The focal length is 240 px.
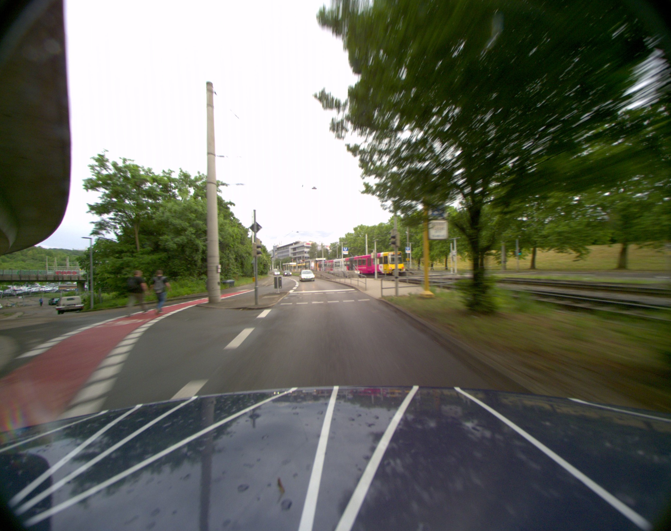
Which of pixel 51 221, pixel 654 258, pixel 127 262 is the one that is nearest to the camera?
pixel 127 262

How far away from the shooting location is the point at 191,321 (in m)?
8.30

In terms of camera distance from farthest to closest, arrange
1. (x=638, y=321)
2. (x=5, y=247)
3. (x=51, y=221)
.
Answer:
(x=5, y=247) → (x=51, y=221) → (x=638, y=321)

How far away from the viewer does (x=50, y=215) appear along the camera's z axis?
1149 inches

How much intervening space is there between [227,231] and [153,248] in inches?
374

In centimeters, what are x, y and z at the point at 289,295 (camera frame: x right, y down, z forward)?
(-293, 168, 1448)

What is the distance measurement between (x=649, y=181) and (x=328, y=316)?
7.21m

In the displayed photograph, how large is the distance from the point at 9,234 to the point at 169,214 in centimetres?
2895

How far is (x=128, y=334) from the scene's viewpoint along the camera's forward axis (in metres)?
6.82

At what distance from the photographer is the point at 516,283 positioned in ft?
56.2

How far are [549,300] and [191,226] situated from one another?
25.3 metres

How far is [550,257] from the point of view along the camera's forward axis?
155ft

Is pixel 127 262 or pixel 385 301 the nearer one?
pixel 385 301

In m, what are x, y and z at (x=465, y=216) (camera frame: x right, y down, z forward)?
(3.68, -1.49, 6.74)

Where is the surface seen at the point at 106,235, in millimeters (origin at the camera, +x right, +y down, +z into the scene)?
(-21557, -3094, 22065)

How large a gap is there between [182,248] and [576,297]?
26.3 meters

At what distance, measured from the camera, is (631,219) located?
2365cm

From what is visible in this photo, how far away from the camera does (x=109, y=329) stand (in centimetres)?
761

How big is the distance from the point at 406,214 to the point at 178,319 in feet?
30.4

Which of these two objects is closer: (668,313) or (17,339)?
(668,313)

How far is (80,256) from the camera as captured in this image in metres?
65.6

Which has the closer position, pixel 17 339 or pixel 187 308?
pixel 17 339

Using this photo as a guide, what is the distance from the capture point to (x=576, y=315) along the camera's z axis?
276 inches
